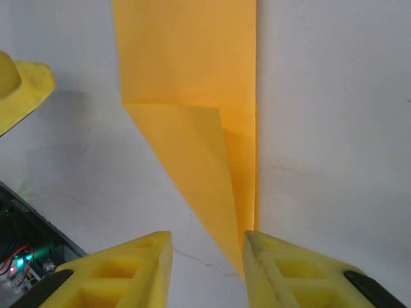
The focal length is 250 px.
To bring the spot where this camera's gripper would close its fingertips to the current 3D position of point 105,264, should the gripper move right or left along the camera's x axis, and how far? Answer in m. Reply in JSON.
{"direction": "left", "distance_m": 0.029}

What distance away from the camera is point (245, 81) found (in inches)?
4.63

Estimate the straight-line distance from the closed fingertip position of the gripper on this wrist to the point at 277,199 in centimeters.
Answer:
4.4

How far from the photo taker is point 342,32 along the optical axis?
0.092 metres

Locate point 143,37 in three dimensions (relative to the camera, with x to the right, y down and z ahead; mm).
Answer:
(-36, -69, 149)

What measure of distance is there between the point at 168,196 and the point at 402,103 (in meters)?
0.129

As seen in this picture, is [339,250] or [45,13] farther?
[45,13]

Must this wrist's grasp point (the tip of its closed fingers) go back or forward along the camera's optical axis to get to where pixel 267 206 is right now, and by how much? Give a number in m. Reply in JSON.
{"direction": "forward", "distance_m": 0.030}

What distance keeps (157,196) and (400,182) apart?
0.132 metres

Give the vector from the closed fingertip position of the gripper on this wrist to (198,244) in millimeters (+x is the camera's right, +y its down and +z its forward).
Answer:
(-5, 23, 63)

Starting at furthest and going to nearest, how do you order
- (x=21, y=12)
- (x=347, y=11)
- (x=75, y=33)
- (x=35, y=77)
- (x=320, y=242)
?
(x=21, y=12) > (x=75, y=33) > (x=35, y=77) > (x=320, y=242) > (x=347, y=11)

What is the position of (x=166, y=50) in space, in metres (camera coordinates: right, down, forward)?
(-0.021, -0.058, 0.141)

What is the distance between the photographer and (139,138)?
0.555ft

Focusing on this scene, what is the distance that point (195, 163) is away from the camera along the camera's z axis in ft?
0.475

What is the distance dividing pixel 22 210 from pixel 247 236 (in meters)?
0.345

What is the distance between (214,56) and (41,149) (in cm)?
23.0

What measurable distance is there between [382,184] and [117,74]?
160 millimetres

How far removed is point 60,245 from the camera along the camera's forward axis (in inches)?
11.00

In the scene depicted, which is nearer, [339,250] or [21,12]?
[339,250]

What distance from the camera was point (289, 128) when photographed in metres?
0.111

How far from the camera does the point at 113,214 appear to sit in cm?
20.7

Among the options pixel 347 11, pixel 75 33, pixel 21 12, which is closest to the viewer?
pixel 347 11

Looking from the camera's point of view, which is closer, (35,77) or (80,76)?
(35,77)

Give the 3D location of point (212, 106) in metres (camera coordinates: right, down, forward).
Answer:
(0.004, -0.024, 0.130)

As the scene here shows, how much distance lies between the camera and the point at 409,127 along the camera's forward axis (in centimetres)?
8.7

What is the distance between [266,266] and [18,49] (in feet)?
1.000

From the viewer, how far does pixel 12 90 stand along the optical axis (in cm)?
10.2
